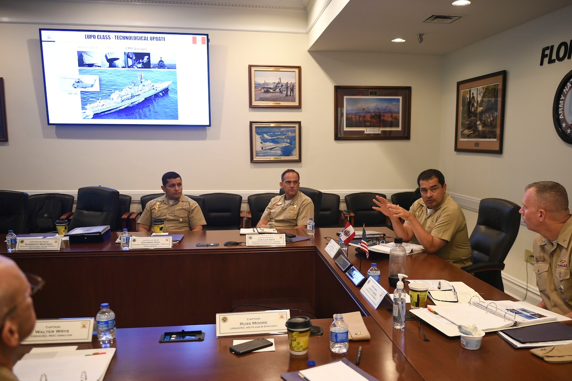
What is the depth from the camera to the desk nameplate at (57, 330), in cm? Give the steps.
Edges: (21, 342), (91, 339)
True size across the view ≈ 23.8 cm
Apparent size = √((91 − 21)² + (342 − 339)²) = 70 px
Focal length ≈ 450 px
Depth = focal length × true size / apparent size = 450 × 23.8 / 70 = 153.0 cm
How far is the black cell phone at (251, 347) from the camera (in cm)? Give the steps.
Edges: (229, 349), (273, 343)
True size across the view ≈ 14.7 cm
Apparent size = √((273 − 229)² + (349 − 343)²) = 44 px
Depth = focal length × true size / apparent size = 450 × 14.7 / 44 = 150.3 cm
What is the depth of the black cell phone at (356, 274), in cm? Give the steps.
Edges: (348, 269), (362, 284)
True size across the view ≈ 10.0 cm
Apparent size = √((362 − 348)² + (284 − 269)²) = 21 px
Depth = focal length × true size / apparent size = 450 × 10.0 / 21 = 214.3 cm
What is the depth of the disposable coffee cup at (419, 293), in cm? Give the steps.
Edges: (417, 282), (417, 307)
True size across the view ≈ 10.3 cm
Apparent size = 307 − 282 = 25 px
Depth = focal length × true size / apparent size = 450 × 10.3 / 25 = 185.4 cm
